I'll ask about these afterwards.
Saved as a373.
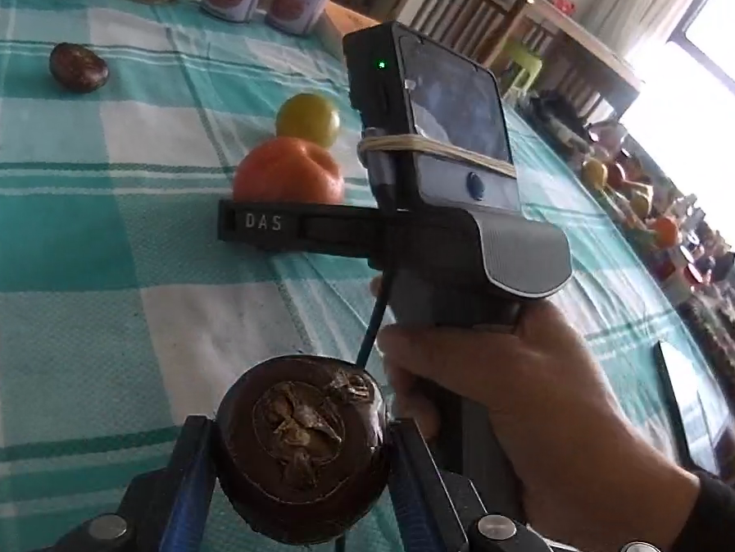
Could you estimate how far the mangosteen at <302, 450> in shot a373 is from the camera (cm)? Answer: 10.6 centimetres
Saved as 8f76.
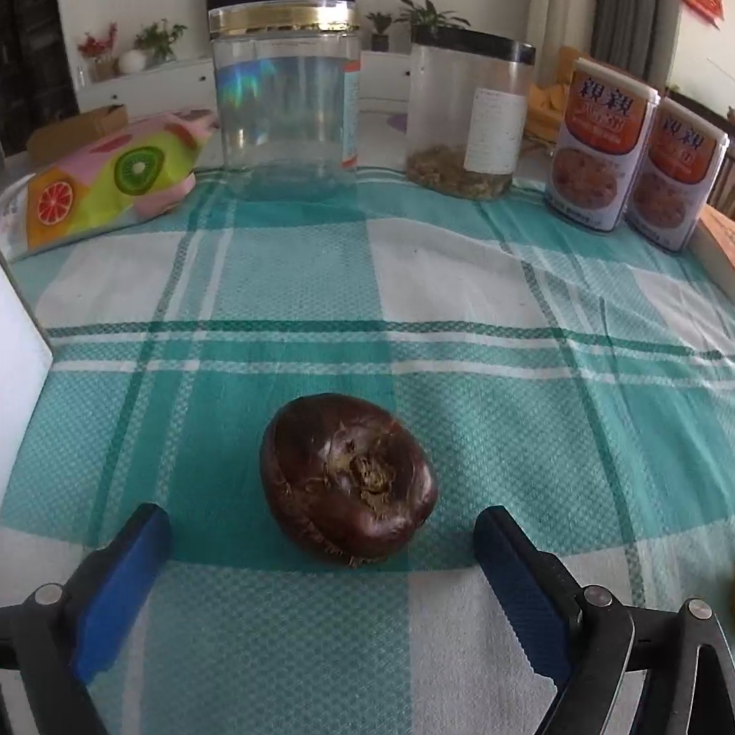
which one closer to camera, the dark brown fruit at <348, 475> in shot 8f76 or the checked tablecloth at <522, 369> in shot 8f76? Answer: the dark brown fruit
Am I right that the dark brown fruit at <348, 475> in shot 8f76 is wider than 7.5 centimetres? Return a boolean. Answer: false
